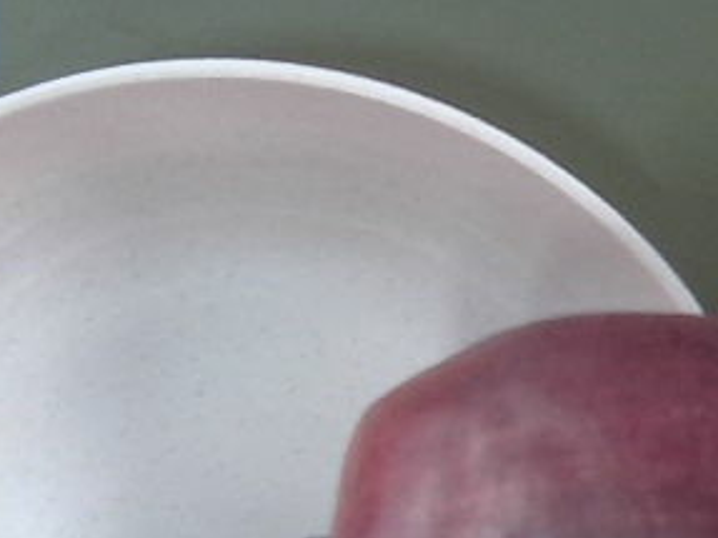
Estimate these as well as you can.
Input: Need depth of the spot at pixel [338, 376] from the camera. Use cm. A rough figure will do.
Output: 23 centimeters
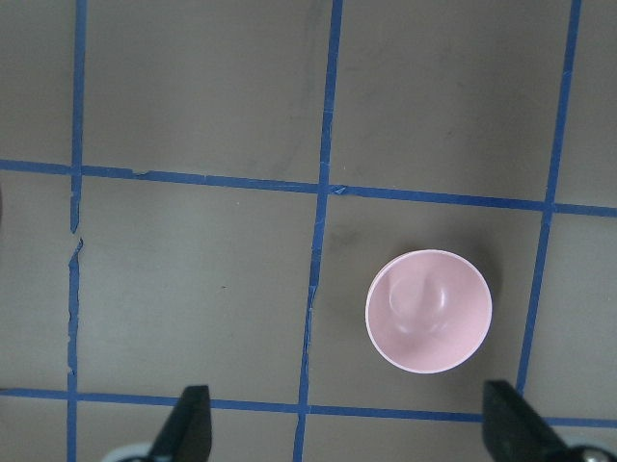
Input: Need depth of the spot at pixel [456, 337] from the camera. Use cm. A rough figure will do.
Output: 44 centimeters
